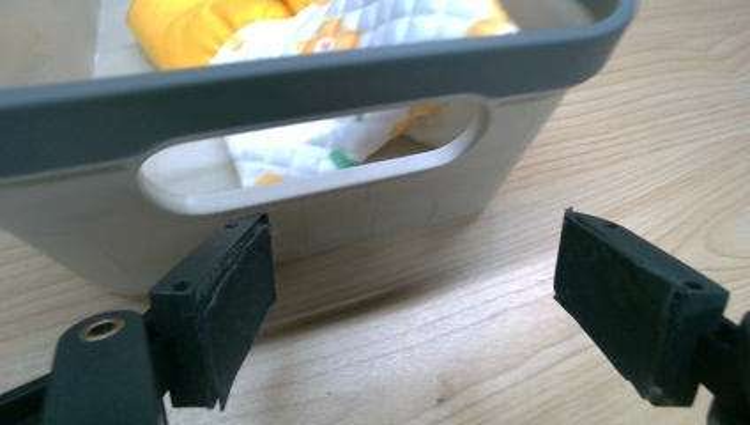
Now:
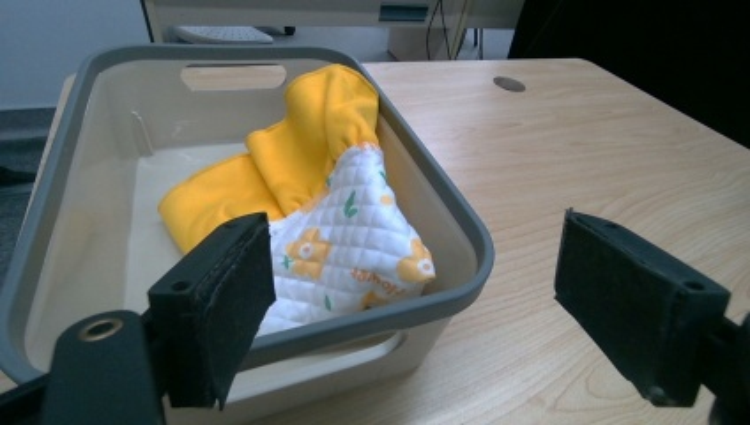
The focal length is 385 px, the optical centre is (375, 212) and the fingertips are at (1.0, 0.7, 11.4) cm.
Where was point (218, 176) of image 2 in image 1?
out of view
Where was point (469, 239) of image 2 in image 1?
[577, 2]
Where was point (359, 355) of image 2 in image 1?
[411, 160]
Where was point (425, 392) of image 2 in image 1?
[491, 243]
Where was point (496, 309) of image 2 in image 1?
[578, 152]
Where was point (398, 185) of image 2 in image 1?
out of view
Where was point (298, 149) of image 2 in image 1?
out of view
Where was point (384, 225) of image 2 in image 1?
out of view
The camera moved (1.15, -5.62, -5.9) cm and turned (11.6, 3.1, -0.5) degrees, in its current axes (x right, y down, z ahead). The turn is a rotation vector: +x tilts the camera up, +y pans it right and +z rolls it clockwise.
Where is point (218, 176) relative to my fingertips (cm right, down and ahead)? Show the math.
Match in image 1: out of view, so can't triangulate
Estimated depth: about 27.0 cm
Right of the camera = (x - centre x) * depth / focal length = (218 - 375) * 27.0 / 385 = -11.0 cm
Down from the camera = (y - centre y) * depth / focal length = (176 - 212) * 27.0 / 385 = -2.5 cm
Offset = (right, down, depth) - fingertips = (-11.0, -2.5, 27.0) - (1.0, 0.7, 11.4) = (-12.0, -3.2, 15.6) cm
Between the fingers? no
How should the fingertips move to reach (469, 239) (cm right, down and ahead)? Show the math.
Match in image 1: (577, 2)
Lens distortion: small
With the camera's turn undone = (577, 2) rotated by (-11.6, -3.1, 0.5) degrees = (538, 99)
Disparity in y = 99 - 239 = -140 px
Pixels from centre = 99 - 212 = -113 px
Depth = (focal length * move down - pixels from centre * move ahead) / disparity = (385 * (-5.62) - (-113) * (-5.9)) / (-140) = (-2163.7 - 666.7) / (-140) = -2830.4 / (-140) = 20.2 cm
Right of the camera = (x - centre x) * depth / focal length = (469 - 375) * 20.2 / 385 = 4.9 cm
Down from the camera = (y - centre y) * depth / focal length = (239 - 212) * 20.2 / 385 = 1.4 cm
Offset = (right, down, depth) - fingertips = (4.9, 1.4, 20.2) - (1.0, 0.7, 11.4) = (3.9, 0.7, 8.8) cm
Between the fingers? no
